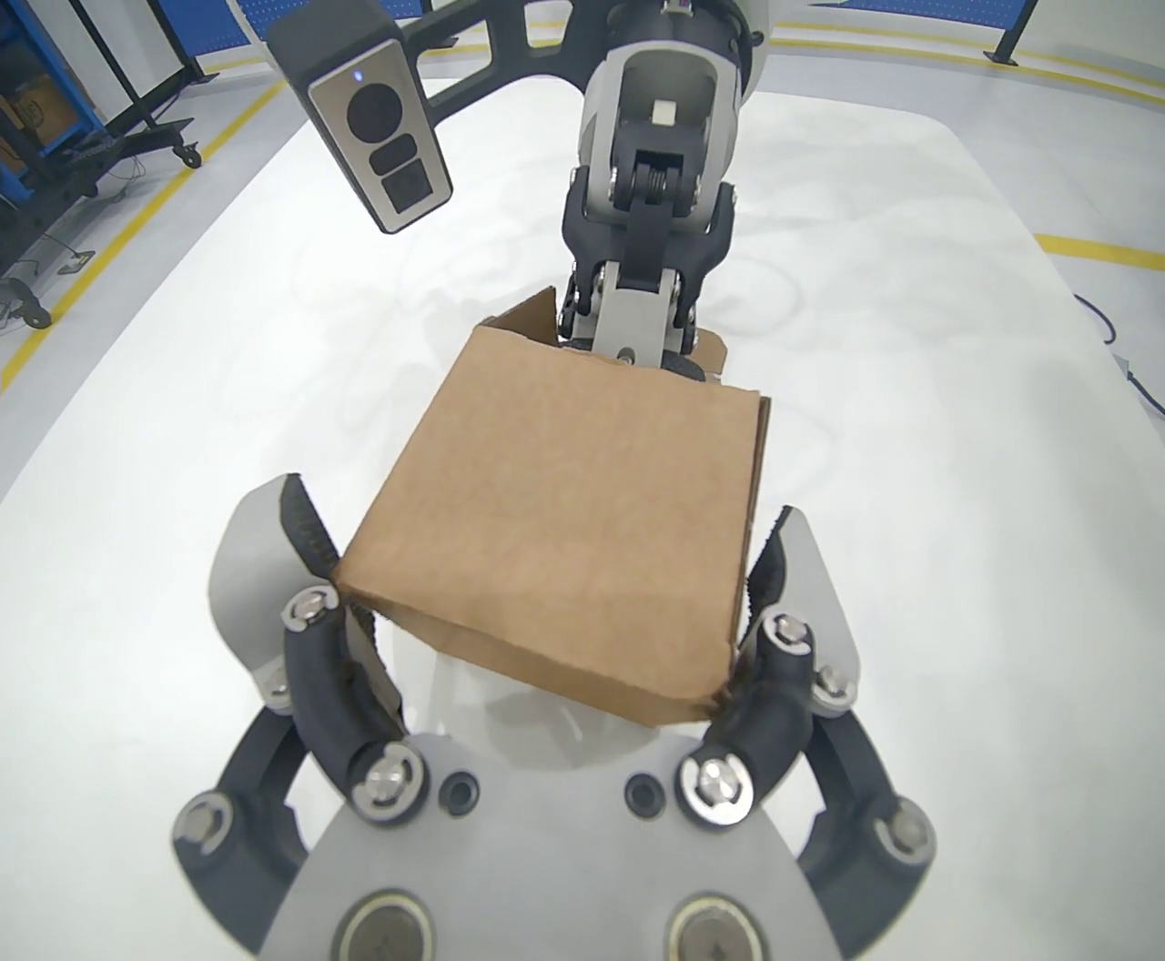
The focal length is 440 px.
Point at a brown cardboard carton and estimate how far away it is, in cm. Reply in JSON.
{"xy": [560, 525], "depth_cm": 9.9}
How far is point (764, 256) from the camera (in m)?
0.266
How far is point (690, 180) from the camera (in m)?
0.103
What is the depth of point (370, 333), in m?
0.239
